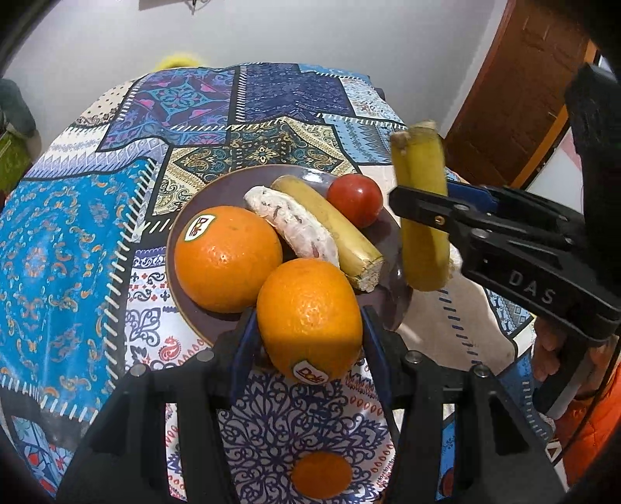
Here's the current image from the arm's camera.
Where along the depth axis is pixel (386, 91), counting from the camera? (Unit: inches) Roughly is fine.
51 inches
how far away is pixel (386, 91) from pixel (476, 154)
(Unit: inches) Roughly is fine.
37 inches
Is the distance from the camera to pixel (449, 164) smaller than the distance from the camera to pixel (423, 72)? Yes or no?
no
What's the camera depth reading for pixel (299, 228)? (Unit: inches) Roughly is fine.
6 inches
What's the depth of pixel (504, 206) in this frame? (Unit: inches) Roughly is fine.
5 inches
